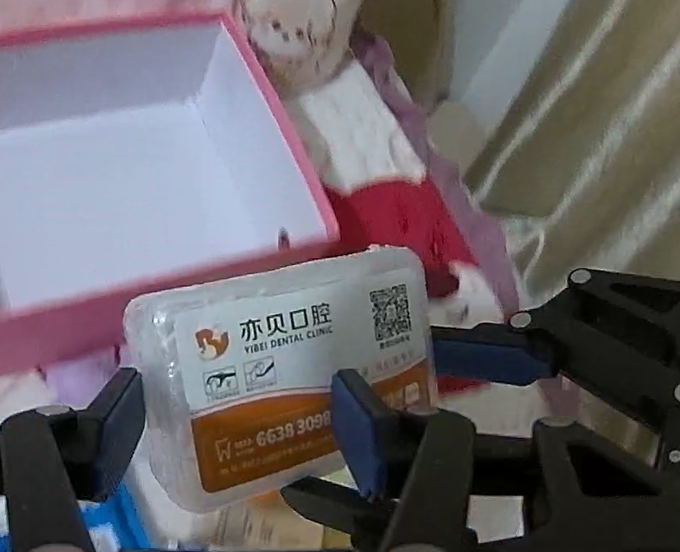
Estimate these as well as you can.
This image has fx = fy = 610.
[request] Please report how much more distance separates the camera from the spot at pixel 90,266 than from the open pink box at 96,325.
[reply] about 7.3cm
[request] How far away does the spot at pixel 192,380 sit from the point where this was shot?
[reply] about 14.6cm
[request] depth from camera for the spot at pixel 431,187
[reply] about 57.4cm
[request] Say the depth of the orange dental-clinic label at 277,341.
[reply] about 15.9cm
